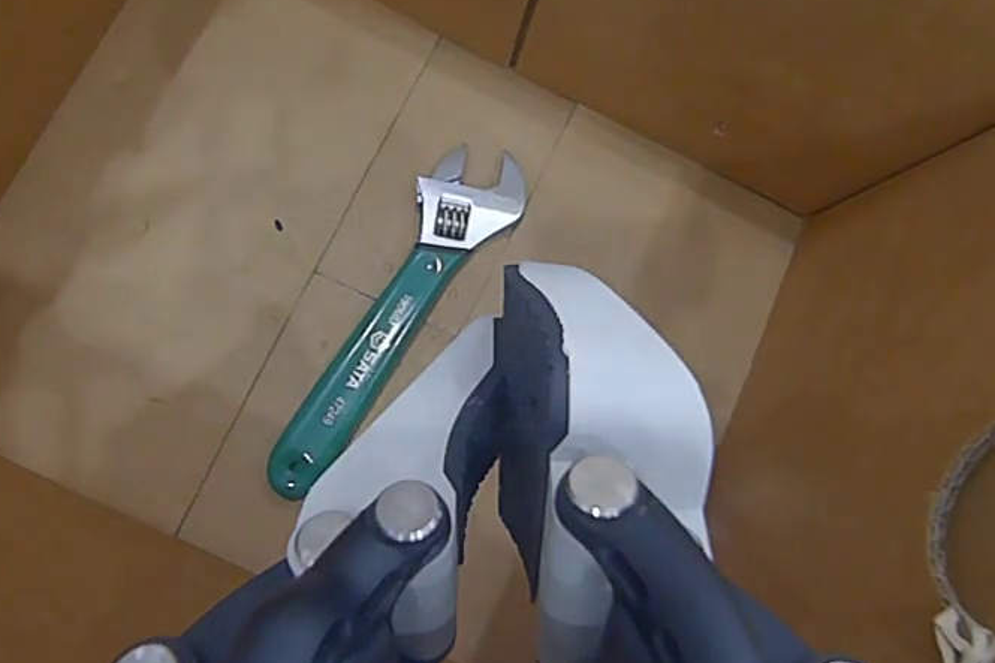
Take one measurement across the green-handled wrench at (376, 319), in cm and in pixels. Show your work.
Actual size ≈ 12.9 cm
Edges: (268, 461), (476, 189)
Size in pixels = √((476 − 268)² + (461 − 189)²) = 342 px
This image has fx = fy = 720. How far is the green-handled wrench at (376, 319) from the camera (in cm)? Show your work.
Depth = focal length × actual size / size in pixels = 720 × 12.9 / 342 = 27.2 cm
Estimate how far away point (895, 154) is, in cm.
23.6
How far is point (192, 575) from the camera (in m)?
0.23
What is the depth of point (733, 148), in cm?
27.8
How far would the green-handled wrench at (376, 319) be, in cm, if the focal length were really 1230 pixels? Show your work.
Depth = focal length × actual size / size in pixels = 1230 × 12.9 / 342 = 46.4 cm
